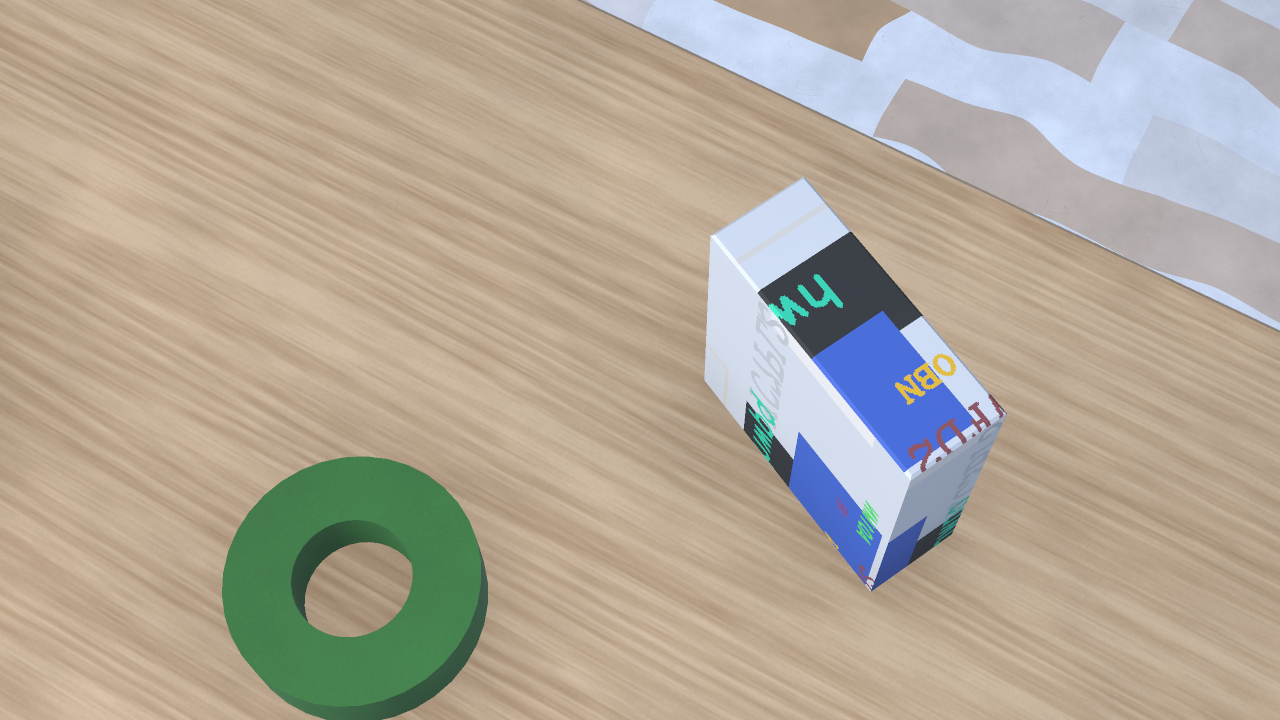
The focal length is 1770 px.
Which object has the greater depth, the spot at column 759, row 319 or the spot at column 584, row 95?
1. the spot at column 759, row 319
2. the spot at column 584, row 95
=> 2. the spot at column 584, row 95
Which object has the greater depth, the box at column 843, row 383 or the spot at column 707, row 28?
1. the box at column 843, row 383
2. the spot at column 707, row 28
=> 2. the spot at column 707, row 28
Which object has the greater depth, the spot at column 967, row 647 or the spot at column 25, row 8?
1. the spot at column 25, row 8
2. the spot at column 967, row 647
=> 1. the spot at column 25, row 8
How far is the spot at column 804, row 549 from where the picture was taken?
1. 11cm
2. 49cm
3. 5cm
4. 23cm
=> 2. 49cm
